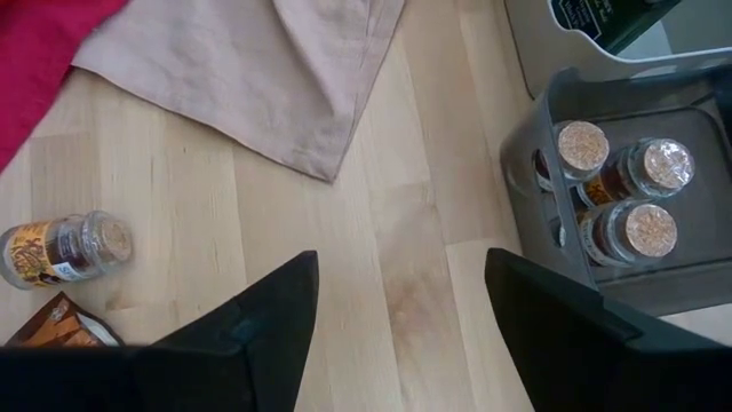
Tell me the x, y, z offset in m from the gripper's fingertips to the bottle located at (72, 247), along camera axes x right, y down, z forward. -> (-0.185, 0.006, 0.109)
